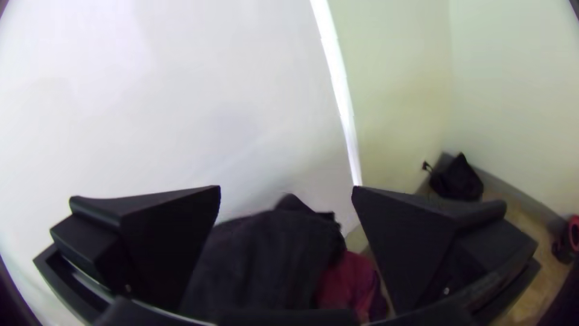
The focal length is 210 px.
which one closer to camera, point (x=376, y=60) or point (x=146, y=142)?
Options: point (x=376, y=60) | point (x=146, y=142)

point (x=146, y=142)

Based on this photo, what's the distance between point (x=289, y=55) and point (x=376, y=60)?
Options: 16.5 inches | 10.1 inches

10.1 inches

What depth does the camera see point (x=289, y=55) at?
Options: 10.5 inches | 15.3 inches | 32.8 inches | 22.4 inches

15.3 inches

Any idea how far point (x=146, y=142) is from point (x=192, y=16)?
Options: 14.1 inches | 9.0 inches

9.0 inches

